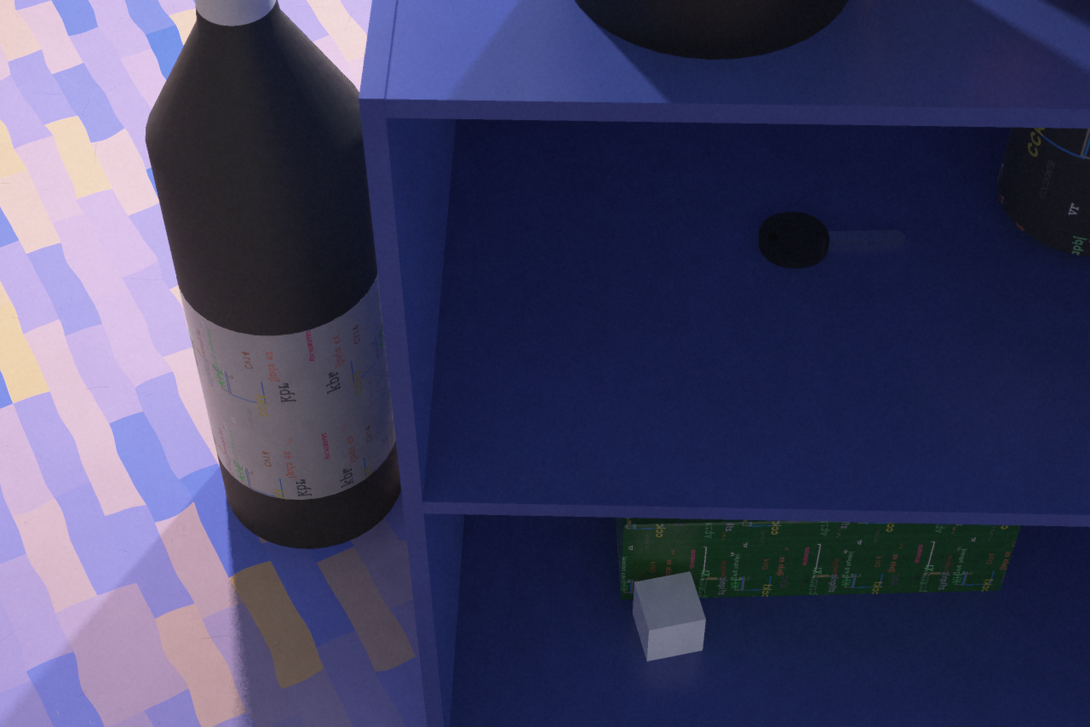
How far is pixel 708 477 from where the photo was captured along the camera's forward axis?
0.68 m

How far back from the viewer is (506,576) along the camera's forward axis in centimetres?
88.0

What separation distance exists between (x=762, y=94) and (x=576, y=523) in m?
0.41

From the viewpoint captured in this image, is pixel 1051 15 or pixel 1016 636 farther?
pixel 1016 636

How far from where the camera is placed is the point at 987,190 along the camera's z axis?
772mm

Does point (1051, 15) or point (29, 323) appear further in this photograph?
point (29, 323)

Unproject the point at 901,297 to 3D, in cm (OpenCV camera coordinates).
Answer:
(13.9, -2.6, 73.4)

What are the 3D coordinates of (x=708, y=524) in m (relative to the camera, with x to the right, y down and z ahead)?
(0.071, 0.071, 0.826)

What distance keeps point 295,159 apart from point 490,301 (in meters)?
0.09

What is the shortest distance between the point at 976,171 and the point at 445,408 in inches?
9.77

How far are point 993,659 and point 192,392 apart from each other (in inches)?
16.34

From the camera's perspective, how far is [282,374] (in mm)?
800

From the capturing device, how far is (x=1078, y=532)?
2.932 ft

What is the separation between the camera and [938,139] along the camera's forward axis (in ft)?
2.60

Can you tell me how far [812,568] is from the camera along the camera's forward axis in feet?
2.80

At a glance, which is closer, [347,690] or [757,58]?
[757,58]

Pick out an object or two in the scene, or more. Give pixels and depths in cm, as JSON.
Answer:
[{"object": "cube", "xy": [668, 615], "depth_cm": 83.5}]

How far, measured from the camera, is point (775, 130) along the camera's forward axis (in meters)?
0.80
